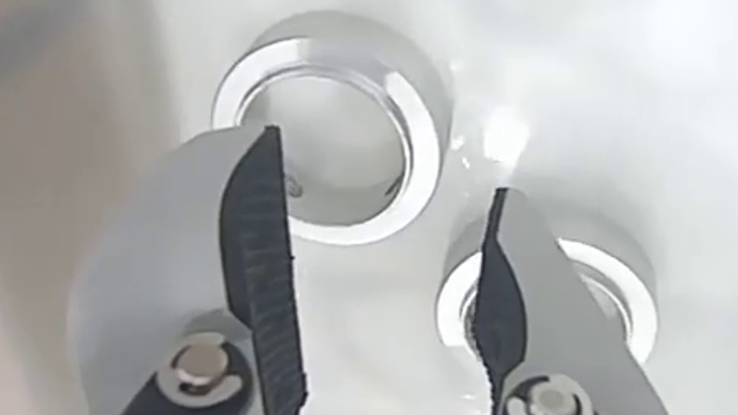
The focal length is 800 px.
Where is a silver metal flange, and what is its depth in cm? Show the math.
Position in the image: (355, 53)
Opposite edges: (272, 29), (416, 217)
Size in the image = sqrt((416 - 272)^2 + (217 - 29)^2) = 237 px
Real size ≈ 4.9 cm
Distance from the camera = focal length * real size / size in the image = 800 * 4.9 / 237 = 16.5 cm
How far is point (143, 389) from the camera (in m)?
0.088
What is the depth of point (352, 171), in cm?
17.9
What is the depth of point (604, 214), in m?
0.174
